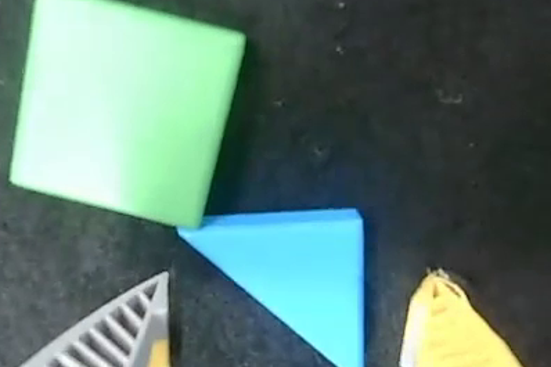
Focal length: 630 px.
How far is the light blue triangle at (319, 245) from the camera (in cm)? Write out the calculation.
Real size ~ 2.4 cm
Edge pixels: (269, 307), (352, 207)
Size in the image = sqrt((352 - 269)**2 + (307 - 207)**2) = 130 px
Distance from the camera = focal length * real size / size in the image = 630 * 2.4 / 130 = 11.6 cm
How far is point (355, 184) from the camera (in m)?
0.12
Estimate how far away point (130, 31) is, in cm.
10.2
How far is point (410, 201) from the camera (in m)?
0.12
